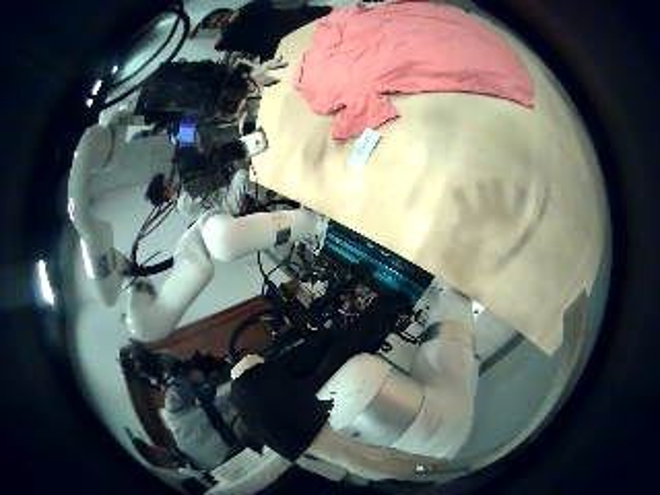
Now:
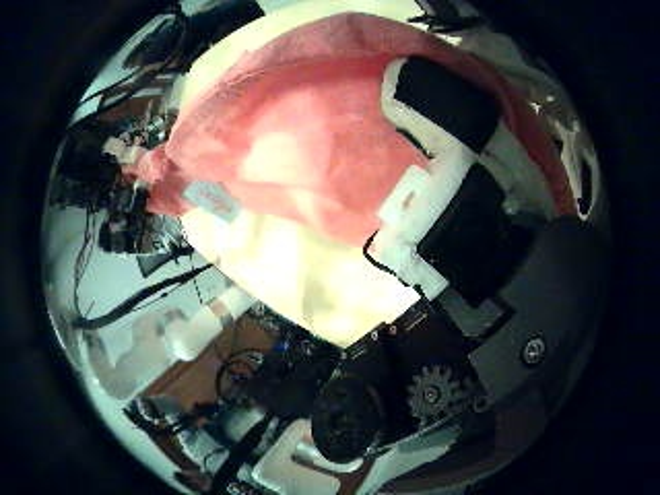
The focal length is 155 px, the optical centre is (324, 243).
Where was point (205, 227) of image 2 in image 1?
[284, 151]
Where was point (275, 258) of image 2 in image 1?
[367, 150]
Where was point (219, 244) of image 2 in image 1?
[298, 161]
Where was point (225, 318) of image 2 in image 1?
[282, 232]
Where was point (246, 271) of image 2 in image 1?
[324, 180]
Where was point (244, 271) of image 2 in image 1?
[321, 181]
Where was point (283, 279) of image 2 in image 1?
[371, 173]
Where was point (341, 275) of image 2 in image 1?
[438, 150]
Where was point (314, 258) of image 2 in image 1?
[411, 138]
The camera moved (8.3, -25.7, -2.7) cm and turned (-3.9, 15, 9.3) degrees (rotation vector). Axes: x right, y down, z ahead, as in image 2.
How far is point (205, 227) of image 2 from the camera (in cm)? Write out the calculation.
In image 1: (284, 151)
Lens distortion: too large to triangulate
Depth ≈ 42.3 cm
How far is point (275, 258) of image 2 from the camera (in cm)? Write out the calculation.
In image 1: (367, 150)
Lens distortion: too large to triangulate
Depth ≈ 31.9 cm
